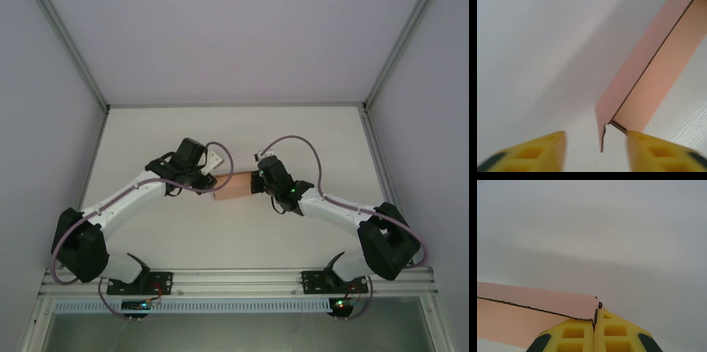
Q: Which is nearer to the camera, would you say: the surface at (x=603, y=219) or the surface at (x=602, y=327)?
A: surface at (x=602, y=327)
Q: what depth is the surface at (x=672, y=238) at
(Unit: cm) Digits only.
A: 23.5
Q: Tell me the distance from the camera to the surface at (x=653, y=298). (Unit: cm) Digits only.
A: 20.0
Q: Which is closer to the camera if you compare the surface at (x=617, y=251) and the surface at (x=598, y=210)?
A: surface at (x=617, y=251)
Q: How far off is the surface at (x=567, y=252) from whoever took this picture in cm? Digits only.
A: 26.1
